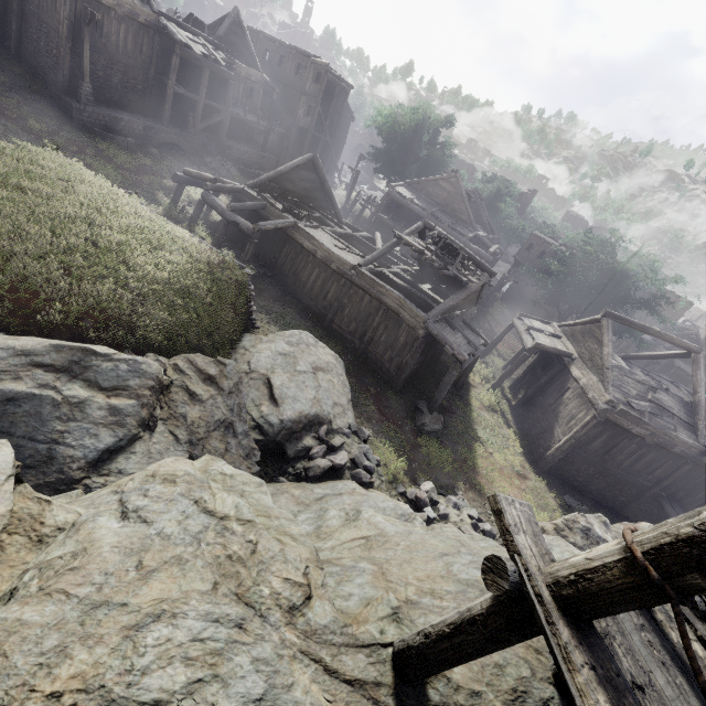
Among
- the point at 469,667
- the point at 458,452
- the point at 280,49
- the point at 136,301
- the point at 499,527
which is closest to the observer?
the point at 499,527

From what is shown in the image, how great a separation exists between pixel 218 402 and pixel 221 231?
510 inches

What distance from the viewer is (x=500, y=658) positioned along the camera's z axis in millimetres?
4844

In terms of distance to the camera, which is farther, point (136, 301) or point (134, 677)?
point (136, 301)

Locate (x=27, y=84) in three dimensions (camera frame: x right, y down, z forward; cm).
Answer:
(-1959, -1615, 2122)

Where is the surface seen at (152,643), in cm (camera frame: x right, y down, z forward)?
(-207, 300, 365)

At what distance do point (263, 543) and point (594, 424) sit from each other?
16917mm

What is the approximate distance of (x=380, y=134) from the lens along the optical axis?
41469 mm

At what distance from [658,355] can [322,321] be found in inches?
763

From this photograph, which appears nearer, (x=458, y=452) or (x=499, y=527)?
(x=499, y=527)

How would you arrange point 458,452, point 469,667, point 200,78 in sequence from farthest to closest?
point 200,78 → point 458,452 → point 469,667

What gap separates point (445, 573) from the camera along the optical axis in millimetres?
6195

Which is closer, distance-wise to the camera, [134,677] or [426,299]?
[134,677]

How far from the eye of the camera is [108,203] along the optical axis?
11.1 meters

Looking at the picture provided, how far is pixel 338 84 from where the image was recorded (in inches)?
1426

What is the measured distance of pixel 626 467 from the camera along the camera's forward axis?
17266mm

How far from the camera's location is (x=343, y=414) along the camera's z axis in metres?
13.2

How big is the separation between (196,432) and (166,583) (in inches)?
183

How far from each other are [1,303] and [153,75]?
25.6 metres

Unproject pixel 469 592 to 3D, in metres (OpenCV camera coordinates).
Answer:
(1.92, 3.96, 5.83)

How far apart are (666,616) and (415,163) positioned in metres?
48.3

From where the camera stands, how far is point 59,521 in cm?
451

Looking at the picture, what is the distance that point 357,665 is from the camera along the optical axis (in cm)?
421
